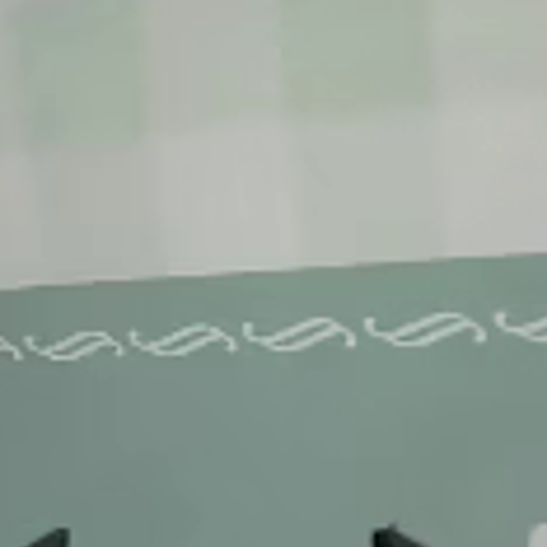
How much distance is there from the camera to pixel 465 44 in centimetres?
28.3

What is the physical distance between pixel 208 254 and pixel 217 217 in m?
0.011

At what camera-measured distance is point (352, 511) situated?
1.024 feet

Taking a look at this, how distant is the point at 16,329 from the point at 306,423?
97mm

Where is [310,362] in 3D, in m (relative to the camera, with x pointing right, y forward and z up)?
(0.011, 0.309, -0.026)

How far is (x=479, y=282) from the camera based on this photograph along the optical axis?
11.52 inches

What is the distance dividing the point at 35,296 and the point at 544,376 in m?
0.153

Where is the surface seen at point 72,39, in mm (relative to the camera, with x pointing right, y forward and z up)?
(-58, 310, 67)

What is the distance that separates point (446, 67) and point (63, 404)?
154mm

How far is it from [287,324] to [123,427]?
0.209ft

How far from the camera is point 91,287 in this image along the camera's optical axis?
0.324 meters

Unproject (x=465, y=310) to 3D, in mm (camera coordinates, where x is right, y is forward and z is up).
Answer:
(52, 294, -10)

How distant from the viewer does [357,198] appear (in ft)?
0.975

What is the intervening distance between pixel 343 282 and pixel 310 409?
39 millimetres

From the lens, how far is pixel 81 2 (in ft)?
1.007

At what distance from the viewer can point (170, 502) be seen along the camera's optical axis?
330mm

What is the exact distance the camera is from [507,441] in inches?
11.68

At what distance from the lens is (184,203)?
31.1 cm
